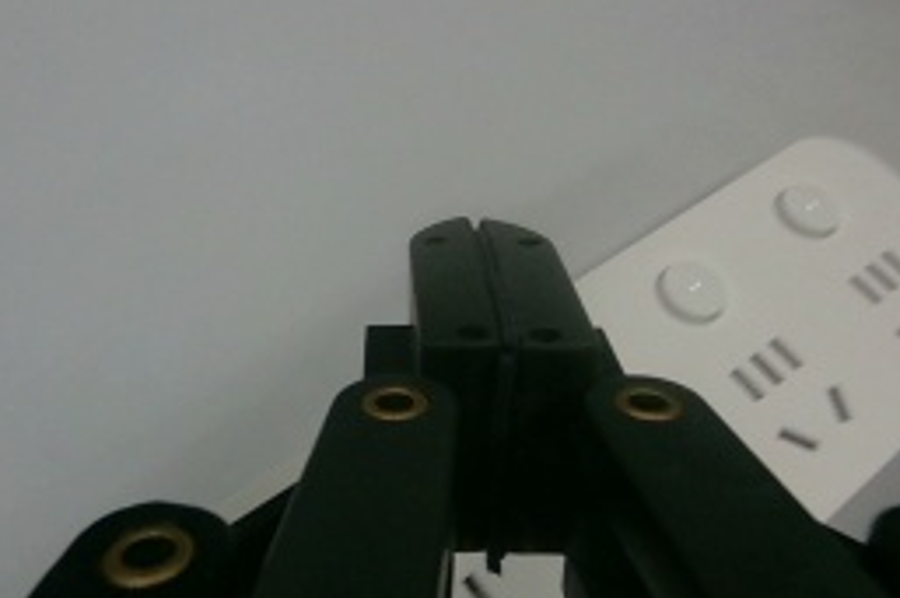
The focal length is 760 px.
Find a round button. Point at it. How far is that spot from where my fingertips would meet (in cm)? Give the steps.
Where the fingertips would meet: at (454, 289), depth ≈ 10.8 cm
Round button: at (691, 288), depth ≈ 16.6 cm
Forward = object depth - fingertip depth = 16.6 - 10.8 = 5.8 cm
Right of the fingertips ≈ 5.4 cm
Down from the fingertips ≈ -0.3 cm
Straight-line distance = √(forward² + right² + down²) = √(5.8² + 5.4² + (-0.3)²) = 7.9 cm
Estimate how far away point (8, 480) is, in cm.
16.3
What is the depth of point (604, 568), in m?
0.074
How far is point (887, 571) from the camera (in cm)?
6.0
